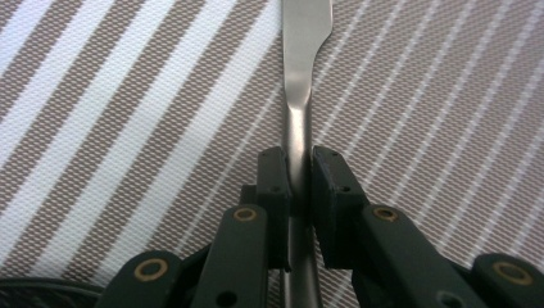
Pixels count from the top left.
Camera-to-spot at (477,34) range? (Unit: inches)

The camera is 4.6 inches from the spot at (477,34).

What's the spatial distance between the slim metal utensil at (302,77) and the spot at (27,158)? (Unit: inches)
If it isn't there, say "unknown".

Around 4.6 inches, point to point.

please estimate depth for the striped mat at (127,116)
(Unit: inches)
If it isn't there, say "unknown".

Approximately 4.5 inches.

